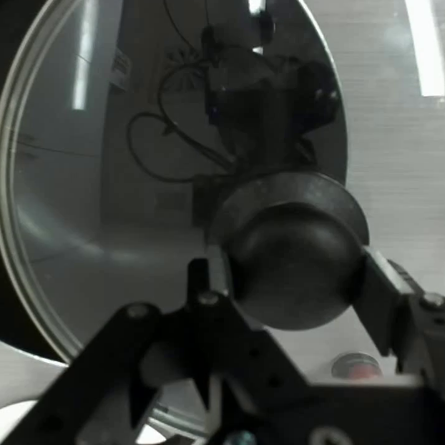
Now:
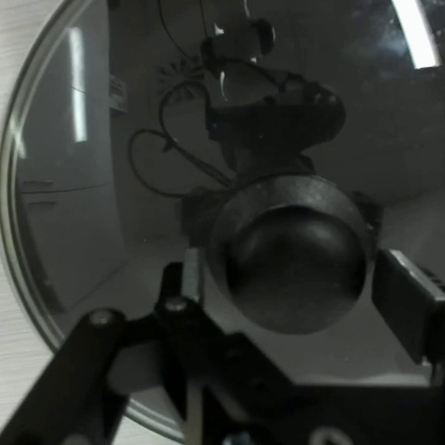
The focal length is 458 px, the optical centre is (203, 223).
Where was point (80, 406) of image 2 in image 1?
on the gripper
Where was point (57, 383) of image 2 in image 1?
on the gripper
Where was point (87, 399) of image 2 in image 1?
on the gripper
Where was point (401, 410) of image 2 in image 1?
on the gripper
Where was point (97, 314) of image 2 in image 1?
on the gripper
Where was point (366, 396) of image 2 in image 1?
on the gripper
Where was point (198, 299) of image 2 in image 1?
on the gripper
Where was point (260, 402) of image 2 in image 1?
on the gripper
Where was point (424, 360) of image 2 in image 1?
on the gripper
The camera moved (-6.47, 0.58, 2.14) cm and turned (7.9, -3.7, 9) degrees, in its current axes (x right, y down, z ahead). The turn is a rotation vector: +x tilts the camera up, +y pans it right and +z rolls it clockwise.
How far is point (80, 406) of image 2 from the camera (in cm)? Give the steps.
Same point in image 1: it moves with the camera, so can't triangulate
Depth ≈ 8.7 cm
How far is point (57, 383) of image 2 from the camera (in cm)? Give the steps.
Same point in image 1: it moves with the camera, so can't triangulate
Depth ≈ 9.3 cm
